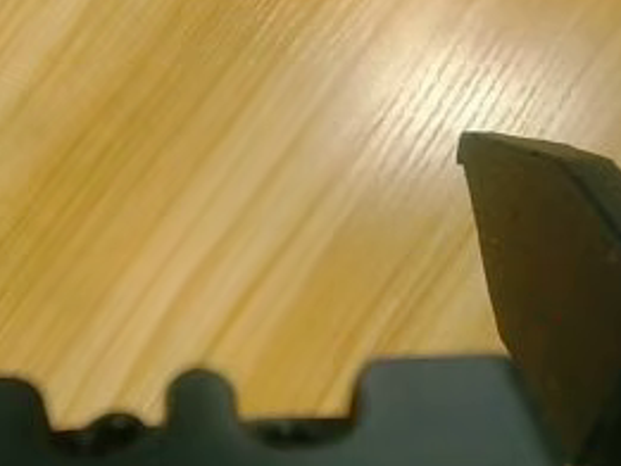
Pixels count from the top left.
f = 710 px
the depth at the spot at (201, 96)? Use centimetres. About 26.3 centimetres.
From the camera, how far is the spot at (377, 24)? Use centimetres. About 27.3 centimetres.
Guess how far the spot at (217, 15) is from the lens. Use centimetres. About 26.7 centimetres.
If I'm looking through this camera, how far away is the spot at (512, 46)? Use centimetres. About 27.7 centimetres.
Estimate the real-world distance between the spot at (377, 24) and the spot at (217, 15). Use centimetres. About 6.0 centimetres.
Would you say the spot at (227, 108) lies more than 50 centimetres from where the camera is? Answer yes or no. No.
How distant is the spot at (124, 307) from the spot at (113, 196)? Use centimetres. About 4.2 centimetres.
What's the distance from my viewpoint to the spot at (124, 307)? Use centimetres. About 25.3 centimetres.
